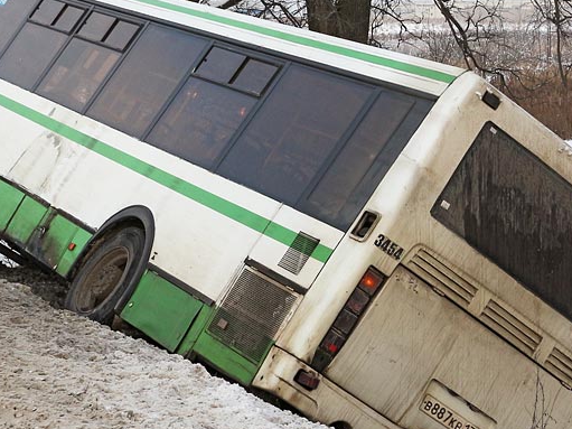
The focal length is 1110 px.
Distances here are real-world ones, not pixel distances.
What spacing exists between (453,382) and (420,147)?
1.44m

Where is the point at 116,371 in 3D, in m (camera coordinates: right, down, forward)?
(-0.98, 0.91, 6.46)

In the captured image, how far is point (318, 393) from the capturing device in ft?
21.0

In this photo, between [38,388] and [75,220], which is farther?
[75,220]

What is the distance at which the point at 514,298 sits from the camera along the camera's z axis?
6.79m

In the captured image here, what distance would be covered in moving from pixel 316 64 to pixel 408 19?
29.0 ft

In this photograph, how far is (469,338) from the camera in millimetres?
6688

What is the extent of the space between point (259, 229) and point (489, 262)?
1514mm

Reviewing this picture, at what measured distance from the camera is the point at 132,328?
321 inches

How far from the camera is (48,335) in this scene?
281 inches

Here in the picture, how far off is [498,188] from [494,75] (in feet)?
29.9

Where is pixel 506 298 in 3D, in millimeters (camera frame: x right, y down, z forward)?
(1353, 515, 6760)

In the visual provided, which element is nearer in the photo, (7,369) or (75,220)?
(7,369)

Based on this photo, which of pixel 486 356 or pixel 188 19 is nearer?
pixel 486 356

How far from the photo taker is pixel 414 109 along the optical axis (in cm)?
692

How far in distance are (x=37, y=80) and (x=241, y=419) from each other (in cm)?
568

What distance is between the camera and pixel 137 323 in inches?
305

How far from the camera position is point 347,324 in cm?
642

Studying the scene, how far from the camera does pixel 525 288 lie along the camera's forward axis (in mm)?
6823

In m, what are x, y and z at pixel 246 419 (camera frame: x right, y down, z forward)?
(-0.20, 1.05, 5.70)

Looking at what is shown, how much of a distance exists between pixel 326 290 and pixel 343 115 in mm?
1414
